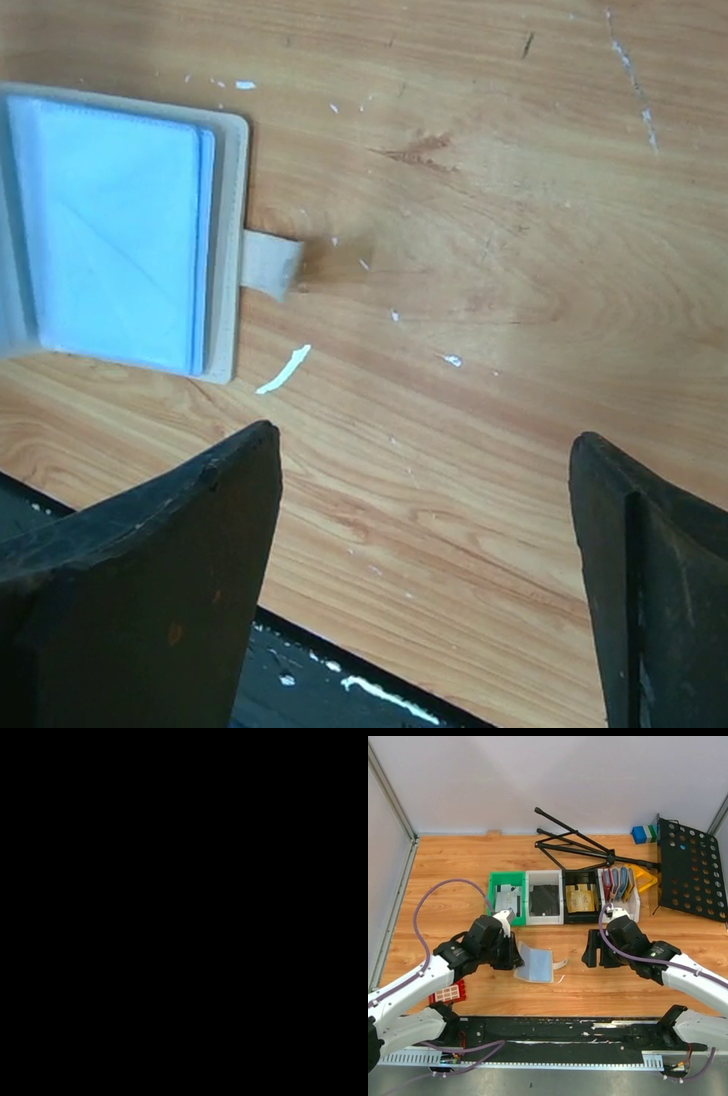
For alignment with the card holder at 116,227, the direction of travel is left.
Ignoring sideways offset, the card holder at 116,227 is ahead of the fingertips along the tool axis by 115 millimetres.
